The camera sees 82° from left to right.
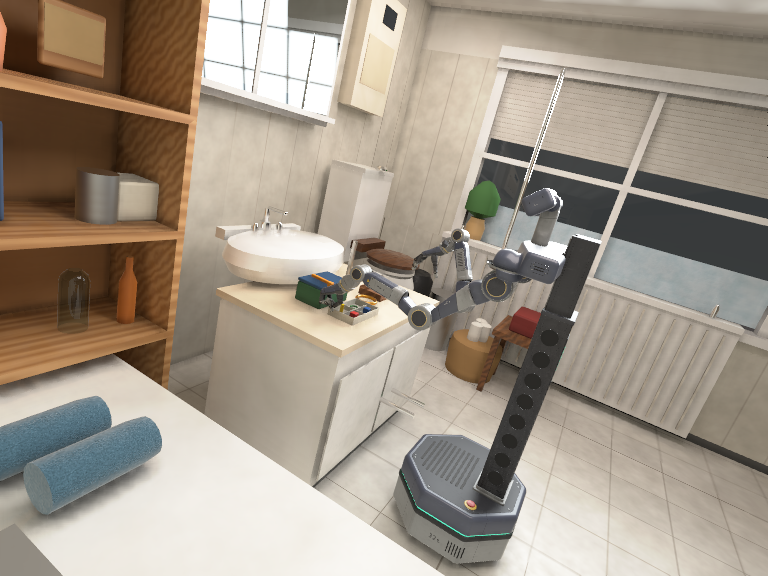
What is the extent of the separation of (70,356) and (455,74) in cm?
330.1

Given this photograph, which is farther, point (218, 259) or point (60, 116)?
point (218, 259)

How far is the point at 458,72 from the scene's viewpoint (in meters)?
3.53

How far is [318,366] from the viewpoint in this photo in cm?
166.4

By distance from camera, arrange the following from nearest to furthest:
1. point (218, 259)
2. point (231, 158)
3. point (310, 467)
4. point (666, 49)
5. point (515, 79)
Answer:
point (310, 467) < point (231, 158) < point (218, 259) < point (666, 49) < point (515, 79)

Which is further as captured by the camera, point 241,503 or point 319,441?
point 319,441

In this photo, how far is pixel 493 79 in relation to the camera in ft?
11.20

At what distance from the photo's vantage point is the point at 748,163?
2.80m

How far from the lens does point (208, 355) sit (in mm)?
2688

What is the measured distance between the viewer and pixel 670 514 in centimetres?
232.0

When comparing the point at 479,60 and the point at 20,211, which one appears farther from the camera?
the point at 479,60

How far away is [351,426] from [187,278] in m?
1.23

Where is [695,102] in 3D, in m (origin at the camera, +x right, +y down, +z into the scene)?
(2.044, -1.217, 2.874)

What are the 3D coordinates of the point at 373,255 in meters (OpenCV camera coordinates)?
(-0.073, -0.226, 3.044)

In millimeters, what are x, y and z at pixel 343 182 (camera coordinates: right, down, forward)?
(-277, -722, 2999)

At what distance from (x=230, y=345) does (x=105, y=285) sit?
1.840ft

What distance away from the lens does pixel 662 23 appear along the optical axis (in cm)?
280.3

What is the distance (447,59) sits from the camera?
11.666 feet

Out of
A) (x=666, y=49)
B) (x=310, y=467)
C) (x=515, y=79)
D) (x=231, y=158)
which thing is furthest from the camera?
(x=515, y=79)

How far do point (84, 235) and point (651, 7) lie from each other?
321.2 centimetres

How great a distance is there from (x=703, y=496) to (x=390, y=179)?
2817 millimetres

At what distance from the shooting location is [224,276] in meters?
2.62

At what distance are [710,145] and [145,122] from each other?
3.28 m
